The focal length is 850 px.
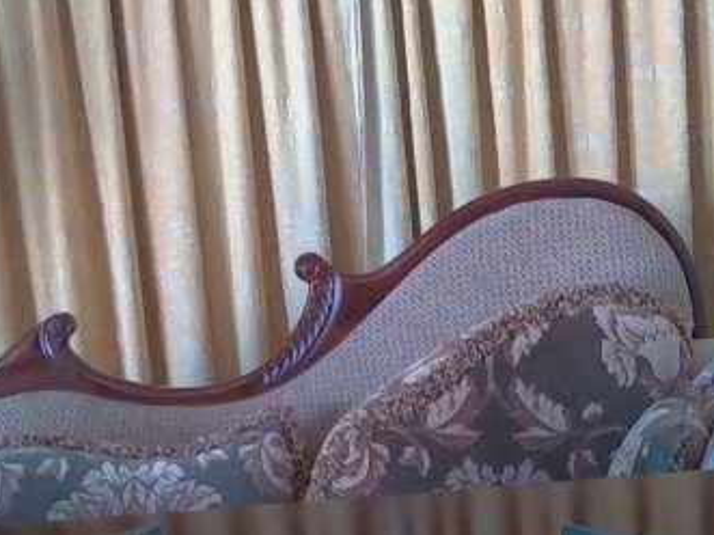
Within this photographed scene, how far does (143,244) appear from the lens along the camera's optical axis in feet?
7.644

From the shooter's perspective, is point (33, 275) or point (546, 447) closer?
point (546, 447)

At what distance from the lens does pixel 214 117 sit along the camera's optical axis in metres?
2.315

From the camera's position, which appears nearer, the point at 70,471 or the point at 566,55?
the point at 70,471

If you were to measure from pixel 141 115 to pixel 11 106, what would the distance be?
1.184ft

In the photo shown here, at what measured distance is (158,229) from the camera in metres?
2.322

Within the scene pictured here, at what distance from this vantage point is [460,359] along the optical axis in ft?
5.095

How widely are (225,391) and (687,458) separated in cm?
97.9

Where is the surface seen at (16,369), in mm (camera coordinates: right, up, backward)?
(-743, -222, -1796)

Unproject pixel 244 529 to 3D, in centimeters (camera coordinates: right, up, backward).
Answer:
(-7.4, -17.4, -54.5)

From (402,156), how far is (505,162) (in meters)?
0.292

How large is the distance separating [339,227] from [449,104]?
44.7cm

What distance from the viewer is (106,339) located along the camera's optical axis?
7.677ft

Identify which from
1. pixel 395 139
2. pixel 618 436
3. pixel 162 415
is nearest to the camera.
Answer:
pixel 618 436

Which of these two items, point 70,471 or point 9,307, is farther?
point 9,307

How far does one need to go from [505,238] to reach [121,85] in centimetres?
117.1

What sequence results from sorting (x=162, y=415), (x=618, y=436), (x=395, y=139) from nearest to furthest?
(x=618, y=436), (x=162, y=415), (x=395, y=139)

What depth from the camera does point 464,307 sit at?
1.725 metres

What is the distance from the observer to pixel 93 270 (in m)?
2.335

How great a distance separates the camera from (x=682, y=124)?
2345 mm

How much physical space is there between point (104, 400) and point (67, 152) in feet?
2.776

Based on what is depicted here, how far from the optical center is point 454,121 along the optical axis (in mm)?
2355

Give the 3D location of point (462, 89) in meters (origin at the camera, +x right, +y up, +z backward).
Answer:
(0.284, 0.478, -2.352)
